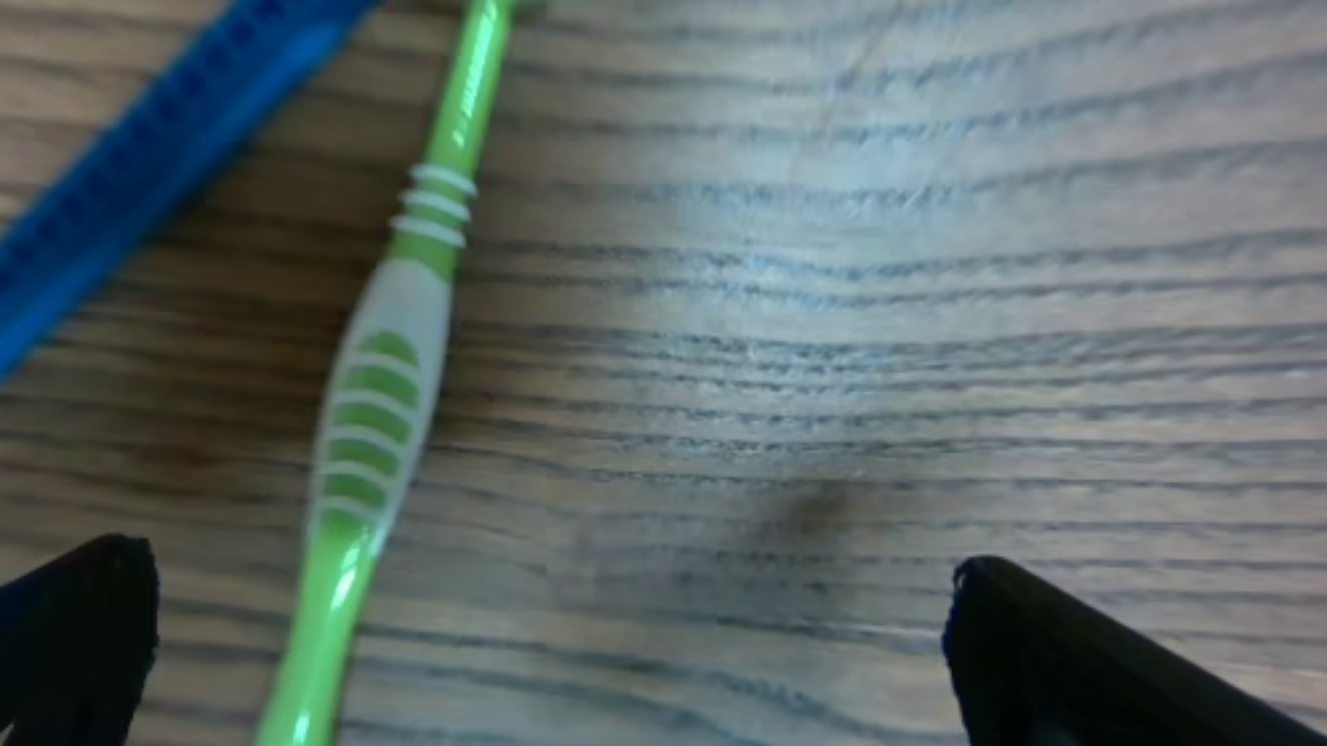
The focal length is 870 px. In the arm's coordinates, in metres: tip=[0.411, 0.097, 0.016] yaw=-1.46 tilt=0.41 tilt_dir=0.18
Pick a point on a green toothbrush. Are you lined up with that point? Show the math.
Green toothbrush: at (393, 371)
Spot straight below the gripper: (549, 514)
Gap right in the picture ≈ -0.019 m
Gap up in the picture ≈ 0.022 m
Picture right, in the arm's axes = (cos(yaw), sin(yaw)) = (cos(-1.46), sin(-1.46)) = (0.111, -0.994)
Picture up, in the arm's axes = (-sin(yaw), cos(yaw)) = (0.994, 0.111)
Move = gap right × picture right + gap up × picture up = -0.019 × (0.111, -0.994) + 0.022 × (0.994, 0.111) = (0.020, 0.021) m
Target = tip + move = (0.411, 0.097) + (0.020, 0.021) = (0.431, 0.118) m
Distance to move = √(0.020² + 0.021²) = 0.029 m
Lined up (within 0.02 m)? 0.029 ≥ 0.02, so no
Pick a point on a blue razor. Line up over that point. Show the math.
Blue razor: at (97, 230)
Spot straight below the gripper: (549, 514)
Gap right in the picture ≈ -0.059 m
Gap up in the picture ≈ 0.040 m
Picture right, in the arm's axes = (cos(yaw), sin(yaw)) = (cos(-1.46), sin(-1.46)) = (0.111, -0.994)
Picture up, in the arm's axes = (-sin(yaw), cos(yaw)) = (0.994, 0.111)
Move = gap right × picture right + gap up × picture up = -0.059 × (0.111, -0.994) + 0.040 × (0.994, 0.111) = (0.033, 0.063) m
Target = tip + move = (0.411, 0.097) + (0.033, 0.063) = (0.444, 0.160) m
Distance to move = √(0.033² + 0.063²) = 0.071 m
Lined up before the move (within 0.02 m)? 0.071 ≥ 0.02, so no
